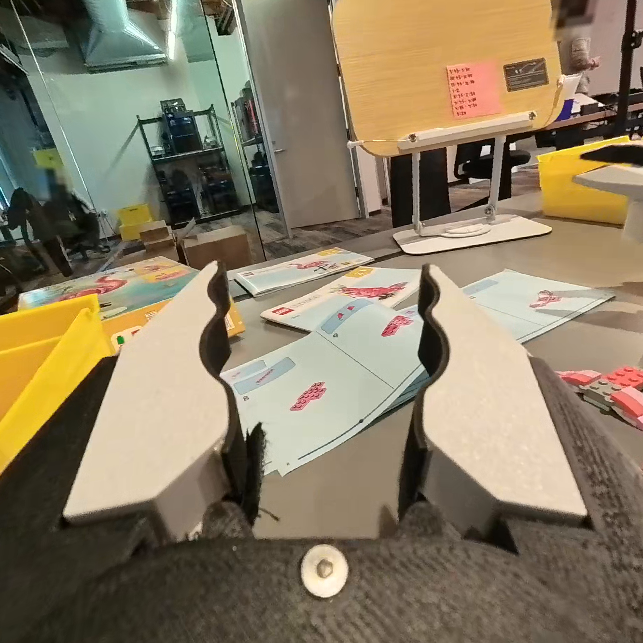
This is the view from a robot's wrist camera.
Of the open instruction booklet at (347, 373) and the half-built pink model at (618, 394), which has the smaller depth?
The closer one is the half-built pink model.

is point (407, 265) nearer to camera compared to point (185, 530)
True or false?
false

Find the distance between point (142, 418) and the camera.
77 mm, roughly.

